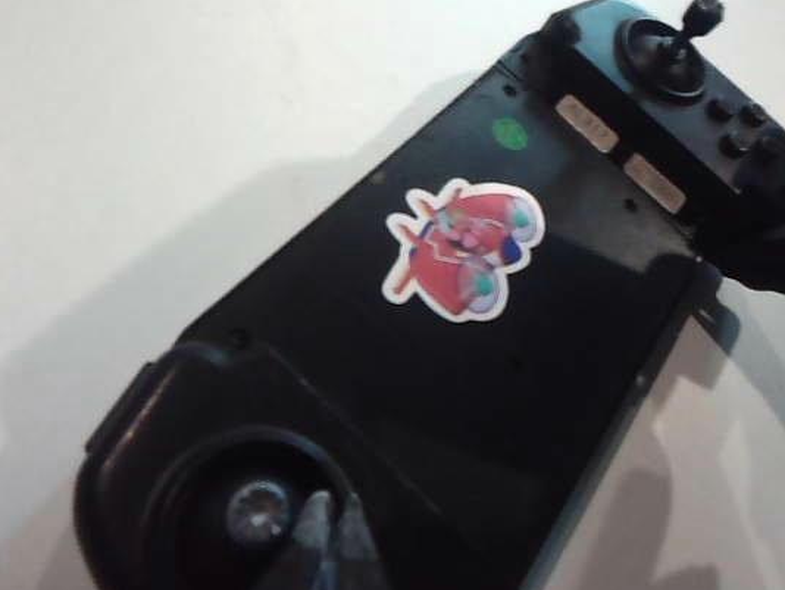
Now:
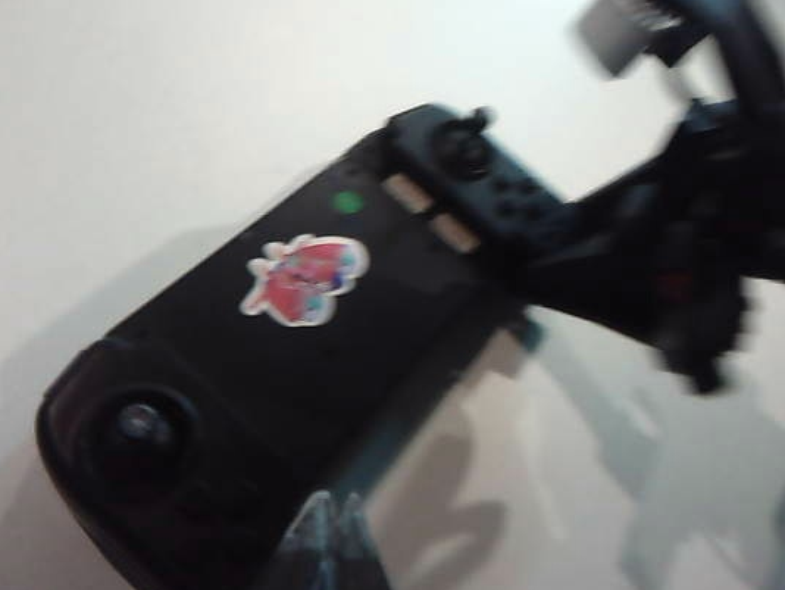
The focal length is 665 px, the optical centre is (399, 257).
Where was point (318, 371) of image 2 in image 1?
[500, 393]
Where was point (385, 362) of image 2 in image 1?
[591, 378]
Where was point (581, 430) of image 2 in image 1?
out of view
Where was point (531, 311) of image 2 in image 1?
[723, 291]
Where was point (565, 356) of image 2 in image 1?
[764, 353]
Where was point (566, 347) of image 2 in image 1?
[764, 341]
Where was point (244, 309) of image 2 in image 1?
[388, 294]
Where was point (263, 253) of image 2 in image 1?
[406, 207]
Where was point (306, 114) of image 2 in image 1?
[426, 11]
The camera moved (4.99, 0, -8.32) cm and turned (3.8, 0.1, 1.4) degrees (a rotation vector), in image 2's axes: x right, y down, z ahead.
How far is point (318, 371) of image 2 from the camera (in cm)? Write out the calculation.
Match in image 1: (500, 393)
Lens distortion: small
With the camera's turn undone = (500, 393) rotated by (-3.8, -0.1, -1.4) degrees = (504, 437)
Parallax in x = 504 - 318 = 186 px
Pixels from centre = 504 - 399 = 105 px
Depth = (focal length * move right - pixels from centre * move ahead) / parallax = (665 * 4.99 - 105 * (-8.32)) / 186 = (3318.35 - (-873.6)) / 186 = 4191.95 / 186 = 22.5 cm
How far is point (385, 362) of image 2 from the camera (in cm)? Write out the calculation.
Match in image 1: (591, 378)
Lens distortion: small
With the camera's turn undone = (591, 378) rotated by (-3.8, -0.1, -1.4) degrees = (596, 419)
Parallax in x = 596 - 385 = 211 px
Pixels from centre = 596 - 399 = 197 px
Depth = (focal length * move right - pixels from centre * move ahead) / parallax = (665 * 4.99 - 197 * (-8.32)) / 211 = (3318.35 - (-1639.04)) / 211 = 4957.39 / 211 = 23.5 cm
